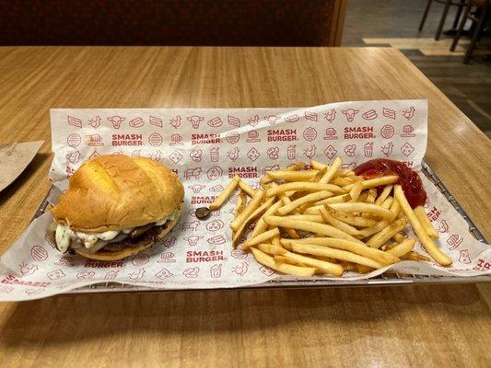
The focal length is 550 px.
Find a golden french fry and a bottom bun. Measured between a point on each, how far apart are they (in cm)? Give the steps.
Golden french fry: at (347, 247), depth ~ 44.3 cm
Bottom bun: at (134, 248), depth ~ 47.0 cm
Gap in the image plane ~ 17.8 cm
Depth gap = 47.0 - 44.3 = 2.7 cm
Total distance = sqrt(gap in the image plane**2 + depth gap**2) = sqrt(17.8**2 + 2.7**2) = 18.0 cm
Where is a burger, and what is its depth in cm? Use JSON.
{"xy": [116, 207], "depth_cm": 46.3}
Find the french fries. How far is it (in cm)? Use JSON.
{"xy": [328, 222], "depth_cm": 46.1}
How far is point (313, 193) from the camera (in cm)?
49.9
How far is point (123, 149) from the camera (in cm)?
57.0
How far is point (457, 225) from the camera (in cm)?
49.0
